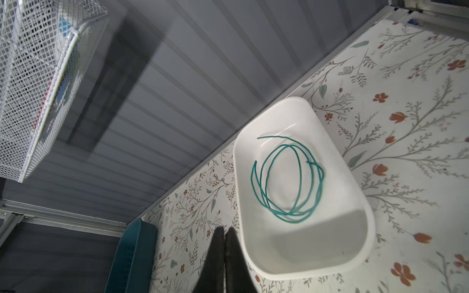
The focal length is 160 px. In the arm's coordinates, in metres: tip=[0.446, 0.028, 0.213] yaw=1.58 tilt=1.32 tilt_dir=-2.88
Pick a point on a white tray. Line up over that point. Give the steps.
White tray: pixel (317, 248)
Going straight down, the gripper lands at: (315, 265)
Offset right in the image ≈ -0.012 m
Offset up in the image ≈ 0.024 m
Image right, in the arm's axes = (cos(yaw), sin(yaw)) = (cos(1.58), sin(1.58)) = (-0.009, 1.000)
Image up, in the arm's axes = (-sin(yaw), cos(yaw)) = (-1.000, -0.009)
Move = offset right × image right + offset up × image up = -0.012 × (-0.009, 1.000) + 0.024 × (-1.000, -0.009) = (-0.024, -0.012) m
New position = tip + move = (0.446, 0.028) + (-0.024, -0.012) = (0.422, 0.016) m
Length of the move = √((-0.024)² + (-0.012)²) = 0.027 m
Lined up before moving (within 0.02 m)? 0.027 ≥ 0.02, so no
